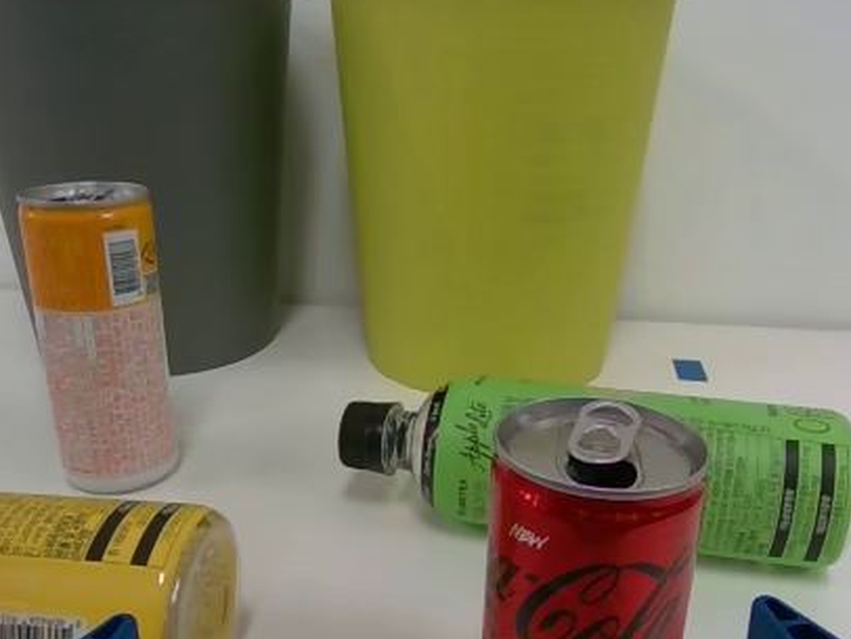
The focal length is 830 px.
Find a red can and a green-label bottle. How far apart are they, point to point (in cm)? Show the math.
Red can: pixel (592, 604), depth ≈ 18.9 cm
Green-label bottle: pixel (753, 478), depth ≈ 30.7 cm
Gap in the image plane ≈ 8.3 cm
Depth gap = 30.7 - 18.9 = 11.8 cm
Total distance = √(gap in the image plane² + depth gap²) = √(8.3² + 11.8²) = 14.4 cm
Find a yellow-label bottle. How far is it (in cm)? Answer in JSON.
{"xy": [84, 600], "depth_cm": 22.0}
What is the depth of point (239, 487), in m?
0.39
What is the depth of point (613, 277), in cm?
49.9
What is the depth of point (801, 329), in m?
0.62
